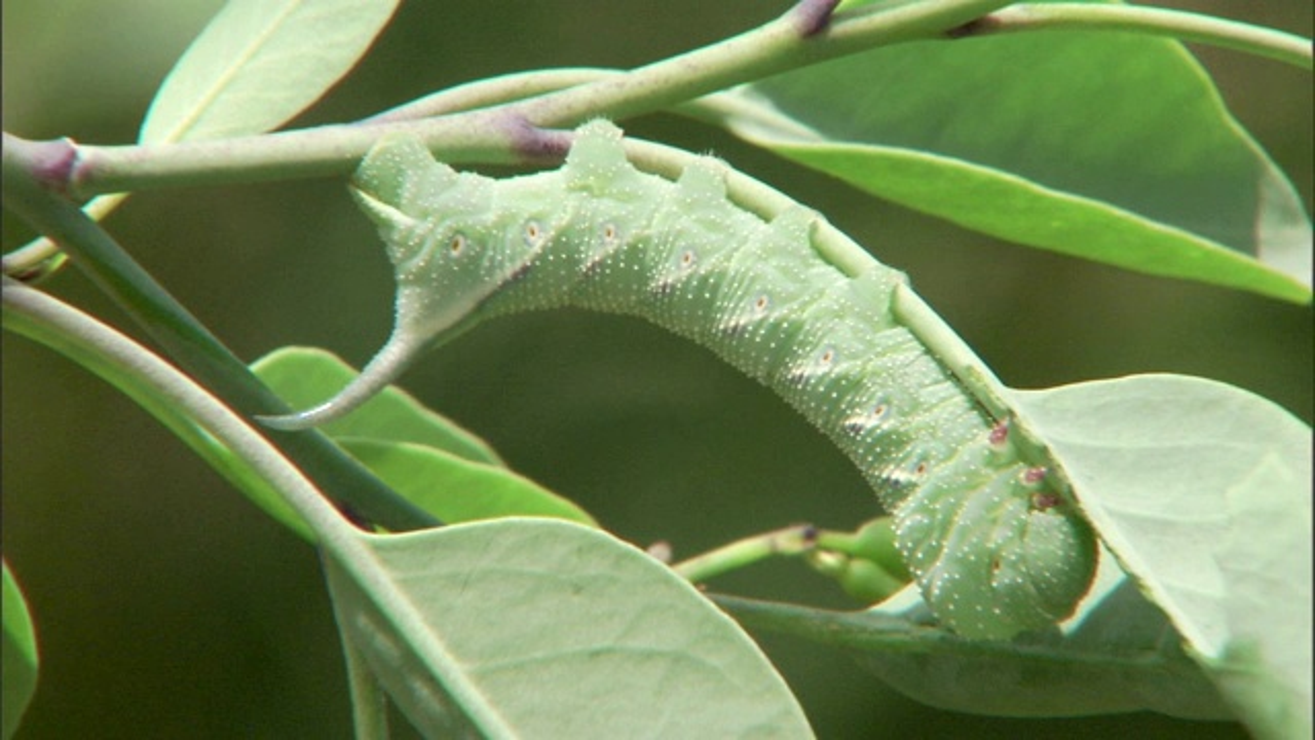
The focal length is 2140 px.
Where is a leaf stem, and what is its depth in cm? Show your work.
Position in the image: (748, 551)
Opposite edges: (677, 572), (818, 533)
Size in the image = √((818 - 677)² + (572 - 533)²) = 146 px
Actual size ≈ 1.2 cm
Depth = focal length · actual size / size in the image = 2140 · 1.2 / 146 = 17.6 cm
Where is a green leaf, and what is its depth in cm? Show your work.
Position in the image: (1020, 667)
Opposite edges: (716, 597), (1209, 679)
Size in the image = √((1209 - 716)² + (679 - 597)²) = 500 px
Actual size ≈ 3.5 cm
Depth = focal length · actual size / size in the image = 2140 · 3.5 / 500 = 15.0 cm
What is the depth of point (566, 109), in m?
0.146
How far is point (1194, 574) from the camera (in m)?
0.129
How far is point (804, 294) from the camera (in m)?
0.165
